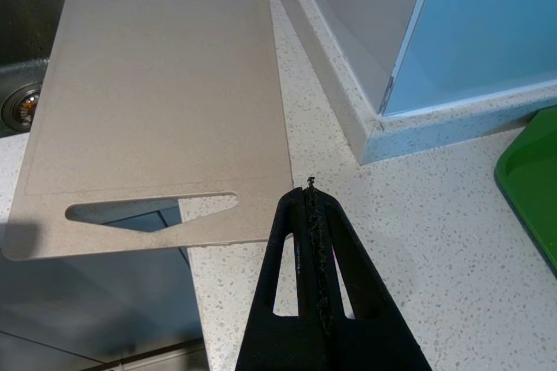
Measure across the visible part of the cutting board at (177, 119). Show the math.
Actual size ≈ 24.5 cm
Edges: (31, 131), (282, 112)
Apparent size = √((282 − 31)² + (131 − 112)²) = 252 px
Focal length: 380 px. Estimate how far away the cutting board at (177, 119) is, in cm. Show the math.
Depth = focal length × actual size ÷ apparent size = 380 × 24.5 ÷ 252 = 36.9 cm
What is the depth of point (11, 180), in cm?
35.1
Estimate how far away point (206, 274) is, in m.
0.308
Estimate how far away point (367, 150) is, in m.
0.328
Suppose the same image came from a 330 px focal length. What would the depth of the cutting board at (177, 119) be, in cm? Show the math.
Depth = focal length × actual size ÷ apparent size = 330 × 24.5 ÷ 252 = 32.1 cm
